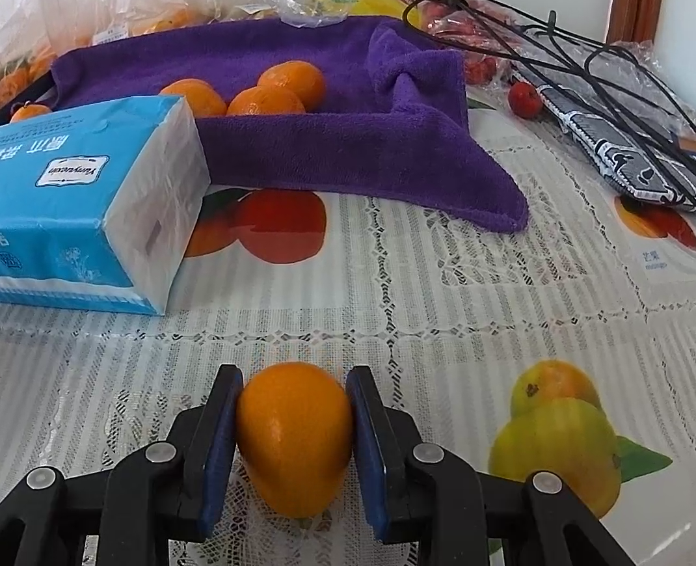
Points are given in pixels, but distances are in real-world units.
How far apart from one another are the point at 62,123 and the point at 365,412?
0.539 feet

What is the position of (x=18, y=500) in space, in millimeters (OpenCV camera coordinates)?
(-60, 43, 48)

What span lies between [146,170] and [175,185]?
0.088 ft

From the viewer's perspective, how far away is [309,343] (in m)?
0.14

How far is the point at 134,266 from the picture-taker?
0.12 meters

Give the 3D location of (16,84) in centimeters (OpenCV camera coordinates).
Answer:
(-36.8, -22.9, 29.6)

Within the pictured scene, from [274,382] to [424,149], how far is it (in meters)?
0.12

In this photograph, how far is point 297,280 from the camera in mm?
157

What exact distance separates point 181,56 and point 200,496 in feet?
1.23

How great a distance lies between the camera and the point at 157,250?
13.4 cm

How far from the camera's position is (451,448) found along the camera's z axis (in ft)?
0.38

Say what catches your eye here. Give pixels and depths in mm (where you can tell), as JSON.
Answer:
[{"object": "blue tissue pack", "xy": [60, 203], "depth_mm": 100}, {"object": "patterned case", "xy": [631, 159]}, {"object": "purple towel", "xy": [320, 138], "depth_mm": 171}]

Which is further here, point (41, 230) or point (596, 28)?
point (596, 28)

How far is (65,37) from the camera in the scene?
0.29 m

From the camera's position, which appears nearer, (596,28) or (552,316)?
(552,316)

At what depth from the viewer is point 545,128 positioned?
0.25 metres

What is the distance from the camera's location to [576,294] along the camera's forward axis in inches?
6.11

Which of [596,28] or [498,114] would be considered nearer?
[498,114]
